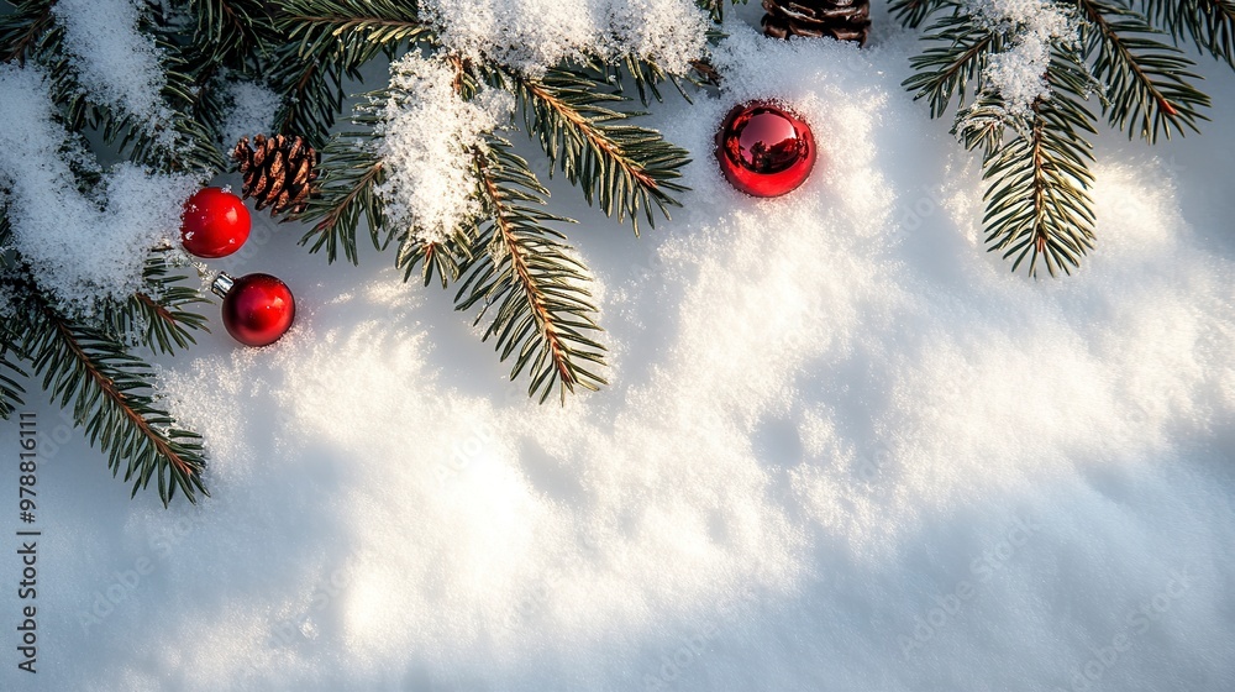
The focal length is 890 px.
how far away is the brown pine cone @ (278, 172) from the camera in this shot
a: 11.8 cm
b: 84.7 cm
c: 22.7 cm
d: 43.8 cm
d
how far away is the small red bauble @ (765, 150) from the camera in this shot
a: 12.2 cm
b: 82.1 cm
c: 43.5 cm
d: 23.1 cm
c
how far away is the spot at pixel (452, 36) from the camera in this shot
a: 9.0 cm
b: 41.3 cm
c: 19.3 cm
b
how far away is the evergreen branch @ (530, 281) from the camera in this shot
a: 42.5 cm
b: 23.5 cm
a
how far away is the snow clump on fir branch @ (434, 146) from the camera in this shot
a: 40.6 cm
b: 70.2 cm
c: 121.3 cm
d: 23.5 cm
a
